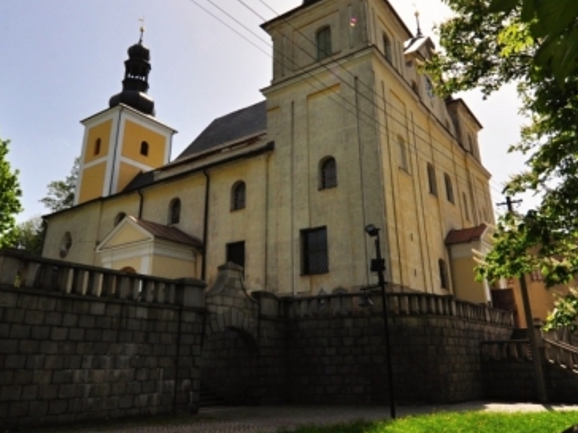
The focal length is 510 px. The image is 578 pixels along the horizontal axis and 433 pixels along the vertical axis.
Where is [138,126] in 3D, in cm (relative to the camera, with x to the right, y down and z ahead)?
(-1138, -692, 3795)

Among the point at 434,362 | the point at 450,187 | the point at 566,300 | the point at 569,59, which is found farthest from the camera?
the point at 450,187

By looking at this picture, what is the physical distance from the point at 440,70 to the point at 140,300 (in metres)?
9.17

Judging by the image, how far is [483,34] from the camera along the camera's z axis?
10.9m

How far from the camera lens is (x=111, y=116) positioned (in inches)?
1475

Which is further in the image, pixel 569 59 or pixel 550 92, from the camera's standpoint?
pixel 550 92

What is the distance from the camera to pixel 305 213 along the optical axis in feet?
74.1

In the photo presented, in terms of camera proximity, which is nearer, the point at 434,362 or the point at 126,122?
the point at 434,362

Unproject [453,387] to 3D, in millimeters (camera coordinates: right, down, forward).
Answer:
(5129, 5285, 16394)

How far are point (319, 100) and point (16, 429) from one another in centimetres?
1817

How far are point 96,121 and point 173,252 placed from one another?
18.6 metres

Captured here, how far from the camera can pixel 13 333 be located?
10.1 meters

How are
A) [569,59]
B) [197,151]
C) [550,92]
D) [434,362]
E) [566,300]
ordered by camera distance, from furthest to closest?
1. [197,151]
2. [434,362]
3. [566,300]
4. [550,92]
5. [569,59]

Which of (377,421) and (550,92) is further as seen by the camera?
(377,421)

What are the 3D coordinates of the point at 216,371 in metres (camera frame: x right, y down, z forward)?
(-2.38, 5.06, 17.33)

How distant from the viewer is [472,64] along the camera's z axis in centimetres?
1132

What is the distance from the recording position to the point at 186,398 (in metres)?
13.1

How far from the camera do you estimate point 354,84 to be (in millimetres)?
22765

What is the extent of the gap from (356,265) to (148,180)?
66.6 ft

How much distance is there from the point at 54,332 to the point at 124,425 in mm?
2393

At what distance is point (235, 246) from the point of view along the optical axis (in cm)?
2512

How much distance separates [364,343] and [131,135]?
2715 centimetres

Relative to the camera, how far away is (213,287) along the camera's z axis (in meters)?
15.0
